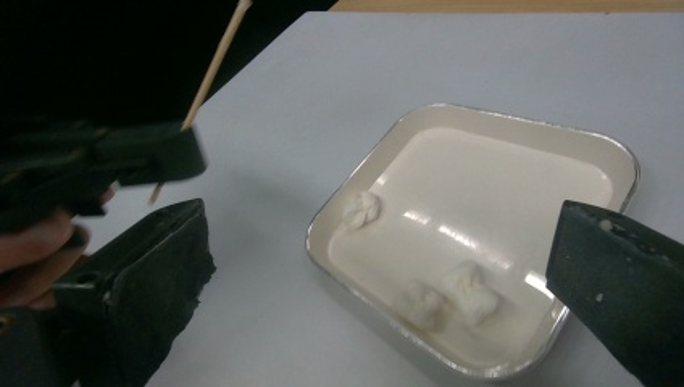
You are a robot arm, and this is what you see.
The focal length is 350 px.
What depth would a depth sensor at the camera report for the spot at (671,160) (meters)? -> It's roughly 0.19 metres from the lens.
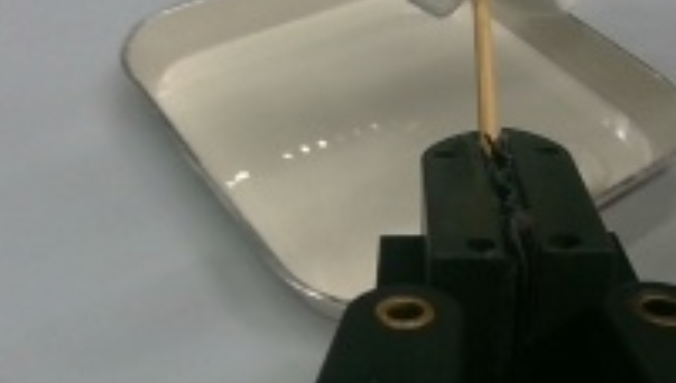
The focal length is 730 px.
What depth would a depth sensor at the camera report for the spot at (52,142) (meters)? -> It's roughly 0.24 metres from the lens.
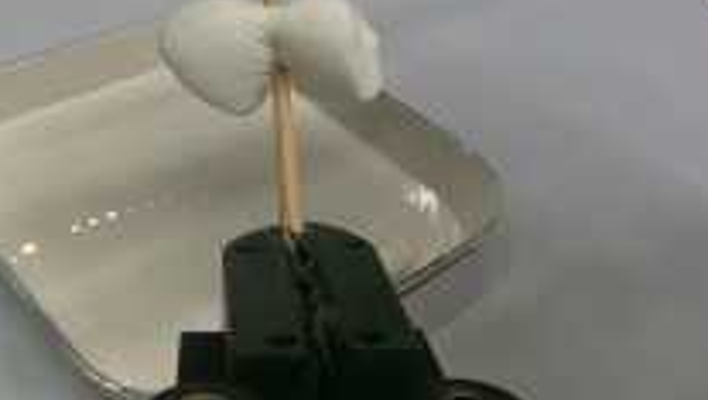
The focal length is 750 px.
What depth would a depth sensor at the camera report for the spot at (706,90) (meters)? -> It's roughly 0.36 metres from the lens.
